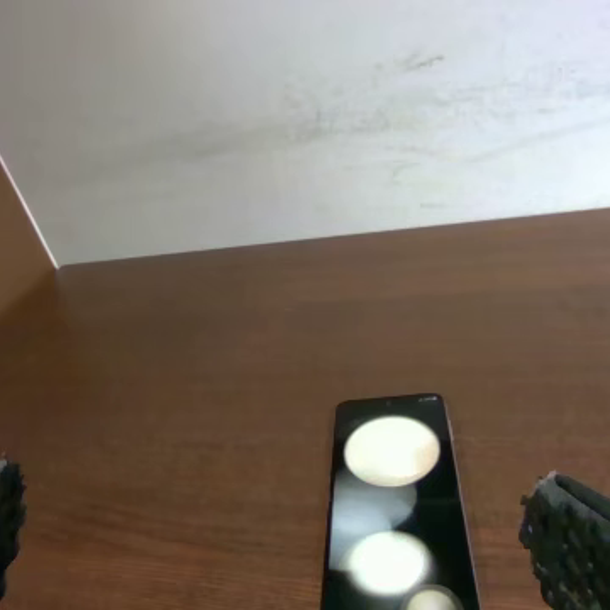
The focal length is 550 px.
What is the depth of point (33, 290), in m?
0.706
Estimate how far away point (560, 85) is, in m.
0.503
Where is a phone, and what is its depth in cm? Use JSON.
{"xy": [399, 558], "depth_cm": 26.4}
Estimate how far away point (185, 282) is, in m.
0.621
